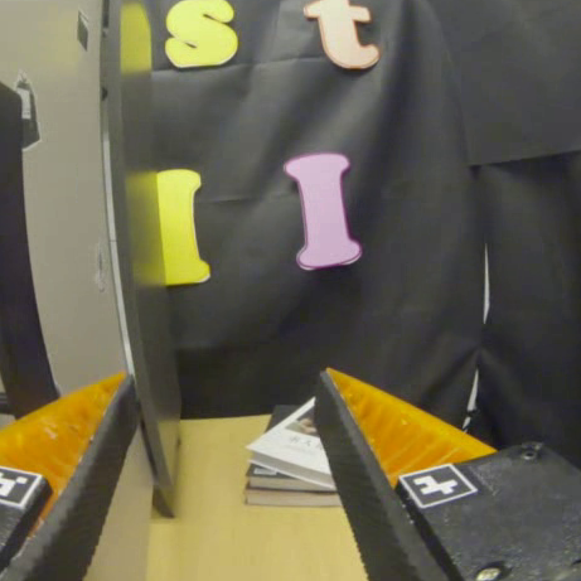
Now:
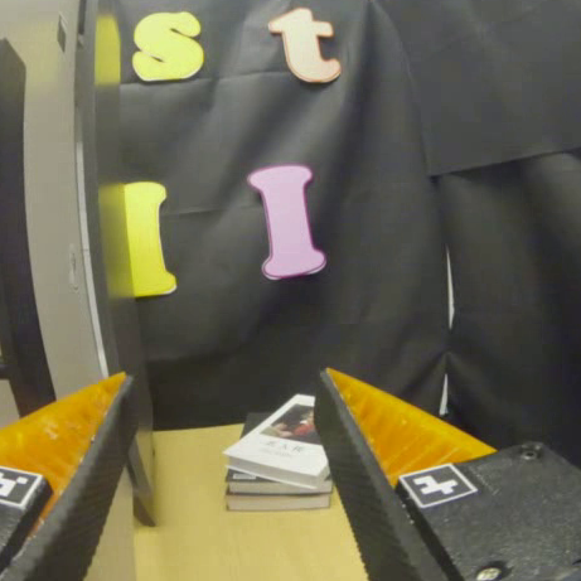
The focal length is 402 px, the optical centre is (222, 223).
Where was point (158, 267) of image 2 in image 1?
[191, 256]
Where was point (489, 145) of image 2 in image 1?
[530, 137]
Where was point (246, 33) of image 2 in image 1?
[281, 18]
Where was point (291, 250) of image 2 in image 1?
[326, 240]
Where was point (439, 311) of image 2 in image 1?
[474, 306]
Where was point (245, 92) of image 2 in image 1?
[281, 78]
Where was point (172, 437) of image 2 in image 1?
[199, 427]
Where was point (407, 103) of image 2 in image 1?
[447, 91]
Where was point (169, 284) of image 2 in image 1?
[202, 272]
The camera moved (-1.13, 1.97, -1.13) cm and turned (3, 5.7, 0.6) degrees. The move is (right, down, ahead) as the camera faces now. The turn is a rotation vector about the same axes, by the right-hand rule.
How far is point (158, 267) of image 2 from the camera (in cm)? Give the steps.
Same point in image 1: (191, 256)
Lens distortion: too large to triangulate
Depth: about 95.7 cm
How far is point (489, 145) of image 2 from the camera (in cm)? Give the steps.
Same point in image 1: (530, 137)
Lens distortion: too large to triangulate
Depth: about 79.3 cm
